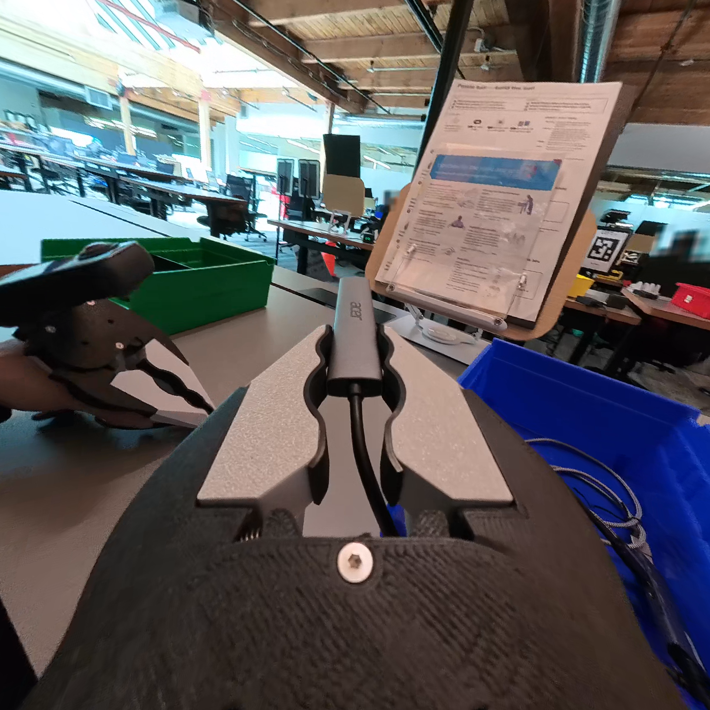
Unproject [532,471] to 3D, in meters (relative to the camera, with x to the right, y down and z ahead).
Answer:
(0.041, 0.027, 0.069)

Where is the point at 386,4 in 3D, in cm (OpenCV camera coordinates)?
(39.2, -440.0, 374.1)

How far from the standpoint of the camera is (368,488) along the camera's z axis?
0.098 m

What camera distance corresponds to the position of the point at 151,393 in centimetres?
25.5

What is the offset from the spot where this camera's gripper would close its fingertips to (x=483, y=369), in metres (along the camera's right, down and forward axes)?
(0.163, 0.032, 0.225)

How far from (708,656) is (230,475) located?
311 millimetres

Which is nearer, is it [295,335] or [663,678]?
[663,678]

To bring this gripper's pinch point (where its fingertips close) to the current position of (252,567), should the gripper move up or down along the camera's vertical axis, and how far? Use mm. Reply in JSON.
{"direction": "down", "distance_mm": 49}

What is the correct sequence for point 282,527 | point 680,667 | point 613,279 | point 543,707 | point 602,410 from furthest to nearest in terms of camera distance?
1. point 613,279
2. point 602,410
3. point 680,667
4. point 282,527
5. point 543,707

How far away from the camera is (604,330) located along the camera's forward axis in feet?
5.870

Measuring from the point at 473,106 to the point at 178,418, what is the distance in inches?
28.44

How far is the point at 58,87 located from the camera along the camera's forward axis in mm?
4743

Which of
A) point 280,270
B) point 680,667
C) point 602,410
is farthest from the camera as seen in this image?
point 280,270

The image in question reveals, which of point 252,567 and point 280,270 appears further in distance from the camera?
point 280,270

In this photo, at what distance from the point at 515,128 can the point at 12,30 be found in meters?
7.293

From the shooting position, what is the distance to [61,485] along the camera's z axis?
0.747 ft

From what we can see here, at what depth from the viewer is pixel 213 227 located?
3.399 m

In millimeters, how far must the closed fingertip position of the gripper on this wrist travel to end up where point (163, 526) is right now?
112

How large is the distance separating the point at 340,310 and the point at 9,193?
6.065 feet

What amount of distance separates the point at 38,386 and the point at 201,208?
5515 millimetres

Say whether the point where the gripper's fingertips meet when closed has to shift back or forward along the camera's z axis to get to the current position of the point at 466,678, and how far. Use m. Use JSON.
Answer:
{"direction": "back", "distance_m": 0.114}

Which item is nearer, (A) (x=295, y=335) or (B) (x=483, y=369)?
(B) (x=483, y=369)

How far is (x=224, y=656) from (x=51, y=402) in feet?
0.957

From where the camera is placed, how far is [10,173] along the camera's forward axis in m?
1.993

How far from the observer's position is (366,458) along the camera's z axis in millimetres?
100

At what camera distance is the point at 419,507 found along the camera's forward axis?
0.229ft

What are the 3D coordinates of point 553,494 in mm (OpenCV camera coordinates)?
(43, 30, 64)
